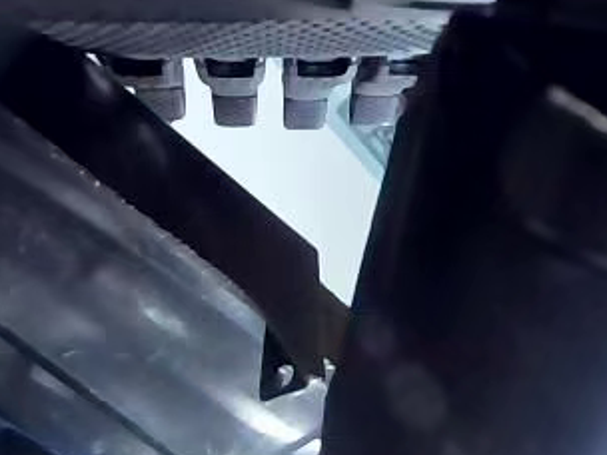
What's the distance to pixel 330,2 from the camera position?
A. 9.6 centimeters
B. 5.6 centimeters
B. 5.6 centimeters
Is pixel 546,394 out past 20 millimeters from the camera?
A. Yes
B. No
A. Yes
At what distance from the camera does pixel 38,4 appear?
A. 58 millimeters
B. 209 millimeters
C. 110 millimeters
A. 58 millimeters
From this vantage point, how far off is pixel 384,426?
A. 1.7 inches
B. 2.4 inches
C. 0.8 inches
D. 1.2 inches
B. 2.4 inches
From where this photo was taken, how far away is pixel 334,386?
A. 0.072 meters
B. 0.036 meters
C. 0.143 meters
A. 0.072 meters
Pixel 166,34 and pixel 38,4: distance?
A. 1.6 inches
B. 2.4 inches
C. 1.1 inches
C. 1.1 inches
